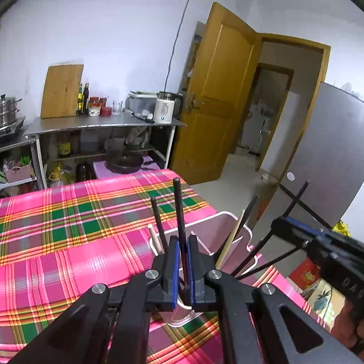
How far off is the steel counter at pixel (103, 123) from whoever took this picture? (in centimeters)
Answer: 100.5 cm
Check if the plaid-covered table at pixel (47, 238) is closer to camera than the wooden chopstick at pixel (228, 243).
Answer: No
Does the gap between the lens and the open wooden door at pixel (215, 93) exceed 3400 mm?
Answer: No
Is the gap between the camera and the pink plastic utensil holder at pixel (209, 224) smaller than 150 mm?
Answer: No
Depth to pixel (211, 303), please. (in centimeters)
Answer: 6.2 cm
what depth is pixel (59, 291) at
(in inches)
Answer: 7.8 in
